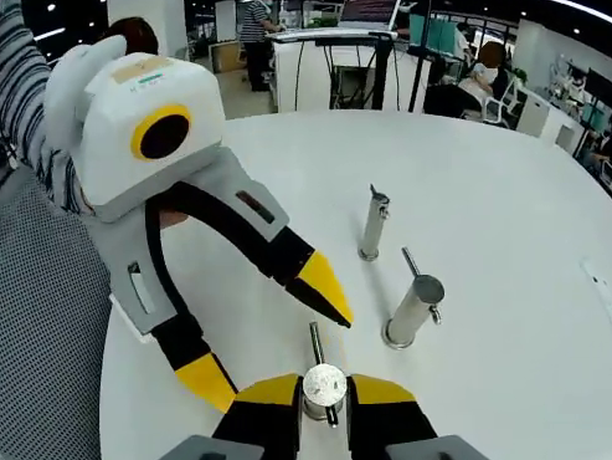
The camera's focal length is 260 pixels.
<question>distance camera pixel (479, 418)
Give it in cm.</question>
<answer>About 11.9 cm.</answer>
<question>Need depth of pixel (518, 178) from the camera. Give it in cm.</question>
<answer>About 35.2 cm.</answer>
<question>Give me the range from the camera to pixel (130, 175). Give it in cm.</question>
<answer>About 9.1 cm.</answer>
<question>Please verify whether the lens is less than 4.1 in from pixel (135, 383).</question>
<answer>No.</answer>
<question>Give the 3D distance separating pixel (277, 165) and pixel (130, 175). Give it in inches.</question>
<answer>About 10.0 in.</answer>
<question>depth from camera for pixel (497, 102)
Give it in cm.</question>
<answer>About 169.8 cm.</answer>
